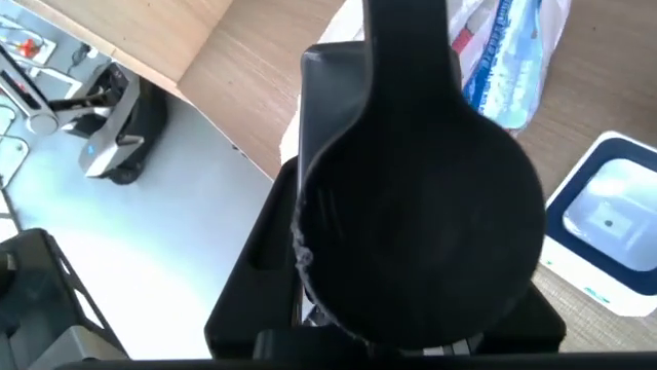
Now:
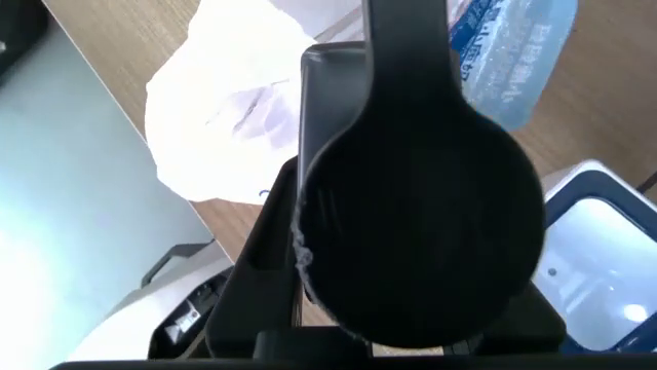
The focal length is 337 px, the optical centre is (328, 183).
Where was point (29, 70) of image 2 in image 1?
[156, 153]
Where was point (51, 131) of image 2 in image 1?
[178, 196]
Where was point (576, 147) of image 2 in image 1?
[615, 122]
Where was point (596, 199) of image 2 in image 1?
[624, 160]
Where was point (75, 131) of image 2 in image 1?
[194, 193]
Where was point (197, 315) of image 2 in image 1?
hidden
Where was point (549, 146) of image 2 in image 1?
[590, 125]
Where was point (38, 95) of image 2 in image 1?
[165, 170]
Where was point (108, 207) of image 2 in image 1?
[228, 250]
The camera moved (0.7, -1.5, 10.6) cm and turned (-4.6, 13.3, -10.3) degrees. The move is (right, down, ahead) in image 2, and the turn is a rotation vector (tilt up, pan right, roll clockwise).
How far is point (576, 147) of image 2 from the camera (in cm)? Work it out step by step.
In image 1: (615, 122)
Lens distortion: small
Corrected for the turn = (615, 122) rotated by (4.6, -13.3, 10.3) degrees = (510, 144)
Shift in x = 510 - 576 = -66 px
Pixels from centre = 510 - 328 = 182 px
Depth = (focal length * move right - pixels from centre * move ahead) / shift = (337 * 0.7 - 182 * 10.6) / (-66) = (235.9 - 1929.2) / (-66) = -1693.3 / (-66) = 25.7 cm
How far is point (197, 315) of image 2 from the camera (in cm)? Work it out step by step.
In image 1: hidden, so can't triangulate
Depth by eye ≈ 79.1 cm
